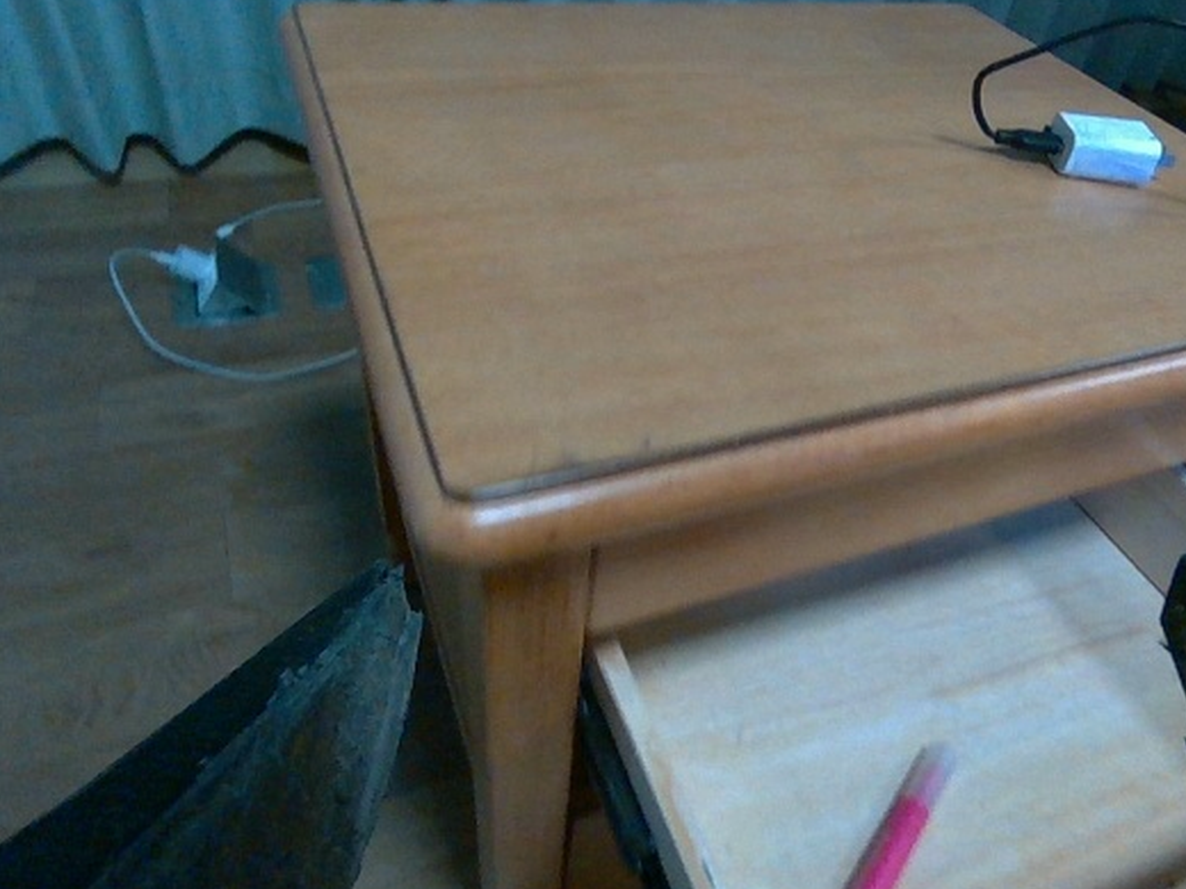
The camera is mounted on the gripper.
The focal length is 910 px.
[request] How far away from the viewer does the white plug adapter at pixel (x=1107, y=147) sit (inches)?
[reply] 18.8 in
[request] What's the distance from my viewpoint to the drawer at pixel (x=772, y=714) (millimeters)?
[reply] 445 mm
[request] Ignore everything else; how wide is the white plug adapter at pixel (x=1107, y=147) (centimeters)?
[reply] 3.3 cm
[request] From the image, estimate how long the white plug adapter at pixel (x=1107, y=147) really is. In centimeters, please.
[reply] 5.6 cm
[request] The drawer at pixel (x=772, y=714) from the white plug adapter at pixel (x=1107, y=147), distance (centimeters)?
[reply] 34.1 cm
